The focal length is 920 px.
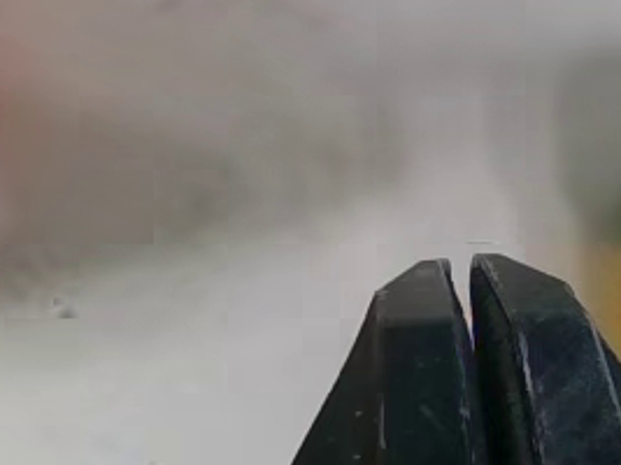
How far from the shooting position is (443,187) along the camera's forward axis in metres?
0.122

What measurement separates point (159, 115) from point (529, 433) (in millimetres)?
63

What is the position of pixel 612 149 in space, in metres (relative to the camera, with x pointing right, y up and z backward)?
(0.043, 0.012, -0.127)

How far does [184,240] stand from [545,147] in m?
0.050

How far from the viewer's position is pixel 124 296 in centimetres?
11.5

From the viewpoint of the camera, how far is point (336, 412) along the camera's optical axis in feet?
0.242

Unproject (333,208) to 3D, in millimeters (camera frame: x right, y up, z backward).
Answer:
(3, 3, -119)

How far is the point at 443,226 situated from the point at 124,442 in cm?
5.0

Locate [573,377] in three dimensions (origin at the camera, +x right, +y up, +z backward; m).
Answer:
(0.021, -0.011, -0.072)

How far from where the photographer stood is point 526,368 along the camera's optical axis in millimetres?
73

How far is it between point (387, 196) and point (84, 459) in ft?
0.166

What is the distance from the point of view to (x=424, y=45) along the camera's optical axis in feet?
0.384

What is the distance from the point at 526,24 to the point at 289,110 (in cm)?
3.4

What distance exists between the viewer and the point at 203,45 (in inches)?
4.36

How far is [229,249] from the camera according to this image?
117mm

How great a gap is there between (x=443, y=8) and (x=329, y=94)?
0.019 metres

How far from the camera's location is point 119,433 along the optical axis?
0.118 meters

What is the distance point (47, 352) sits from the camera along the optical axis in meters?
0.114
